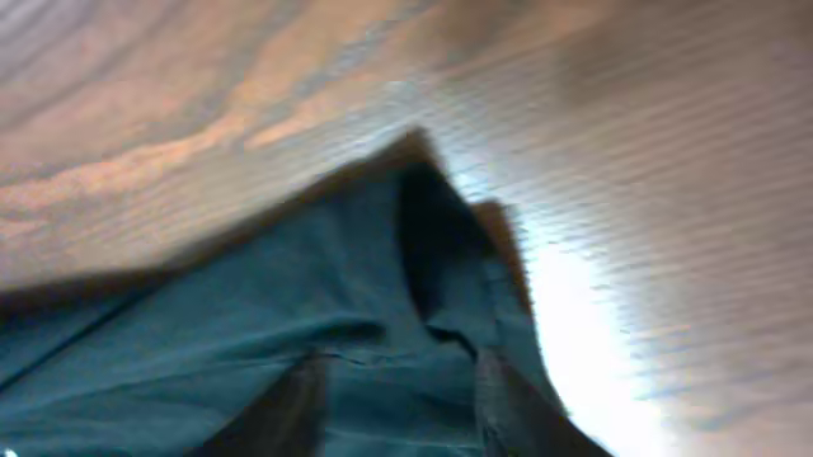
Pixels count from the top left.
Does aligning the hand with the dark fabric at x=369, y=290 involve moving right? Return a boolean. False
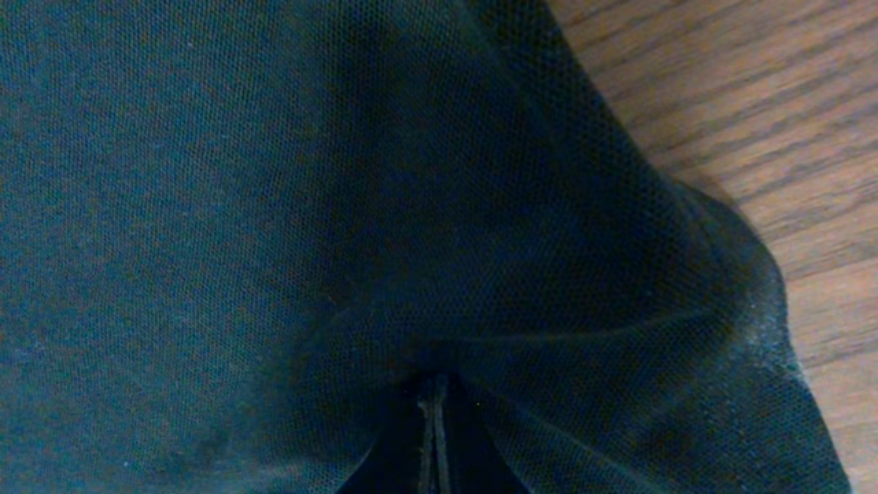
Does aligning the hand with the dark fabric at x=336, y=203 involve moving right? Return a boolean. False
